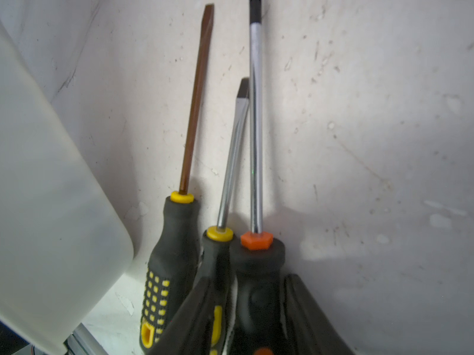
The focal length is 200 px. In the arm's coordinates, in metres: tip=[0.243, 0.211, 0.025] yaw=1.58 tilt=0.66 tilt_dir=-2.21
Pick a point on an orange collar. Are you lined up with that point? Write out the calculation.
Orange collar: at (256, 241)
Going straight down, the gripper lands at: (249, 288)
Error right in the image ≈ 0.007 m
Error up in the image ≈ 0.025 m
Image right, in the arm's axes = (cos(yaw), sin(yaw)) = (cos(1.58), sin(1.58)) = (-0.009, 1.000)
Image up, in the arm's axes = (-sin(yaw), cos(yaw)) = (-1.000, -0.009)
Move = error right × image right + error up × image up = 0.007 × (-0.009, 1.000) + 0.025 × (-1.000, -0.009) = (-0.025, 0.007) m
New position = tip + move = (0.243, 0.211) + (-0.025, 0.007) = (0.218, 0.218) m
Distance to move = √((-0.025)² + 0.007²) = 0.026 m
Lined up (within 0.02 m)? 0.026 ≥ 0.02, so no
